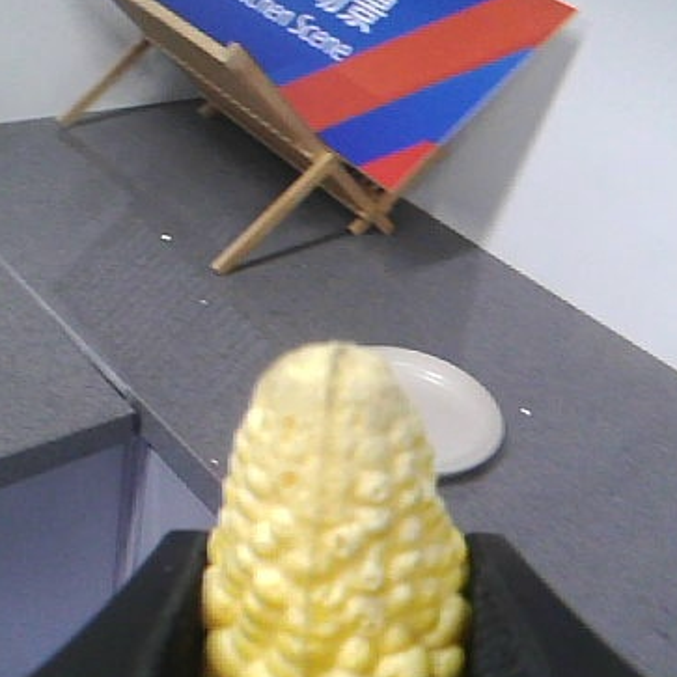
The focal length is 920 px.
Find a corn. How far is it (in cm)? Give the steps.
Location: (336, 571)
Edge pixels: (204, 594), (459, 594)
Apparent span = 459 - 204 = 255 px
Real span ≈ 3.0 cm
Depth = focal length × real span / apparent span = 920 × 3.0 / 255 = 10.8 cm
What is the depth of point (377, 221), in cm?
122.2
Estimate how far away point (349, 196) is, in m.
1.176
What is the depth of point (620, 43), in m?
1.036
